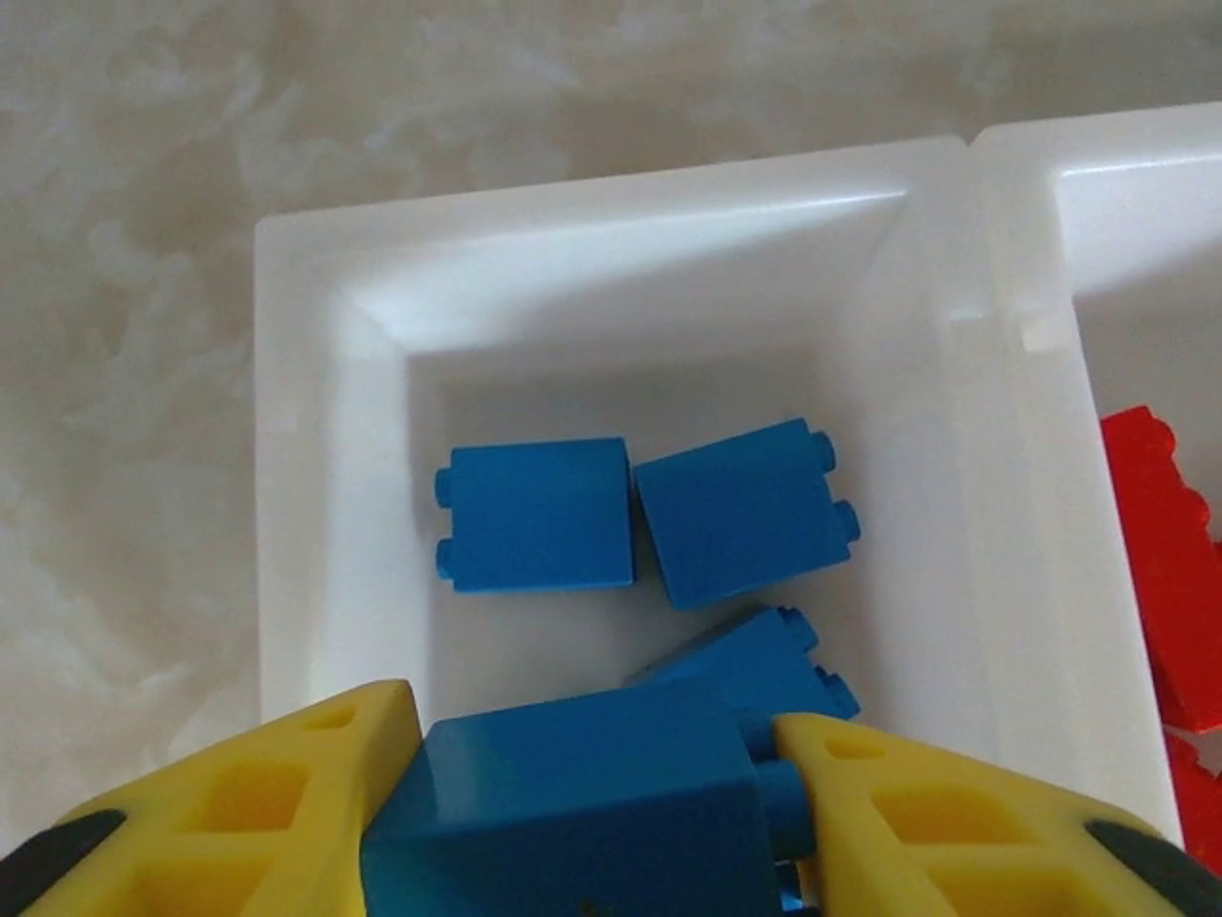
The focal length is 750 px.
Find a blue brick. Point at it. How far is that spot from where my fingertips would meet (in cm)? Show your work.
Where the fingertips would meet: pixel (605, 739), depth ≈ 9.4 cm
Blue brick: pixel (575, 784), depth ≈ 7.2 cm
Forward = object depth - fingertip depth = 7.2 - 9.4 = -2.2 cm
Right of the fingertips ≈ -0.3 cm
Down from the fingertips ≈ -0.4 cm
Straight-line distance = √(forward² + right² + down²) = √((-2.2)² + (-0.3)² + (-0.4)²) = 2.3 cm
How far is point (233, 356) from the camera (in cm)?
21.0
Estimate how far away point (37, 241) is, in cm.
22.1
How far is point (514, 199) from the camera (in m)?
0.125
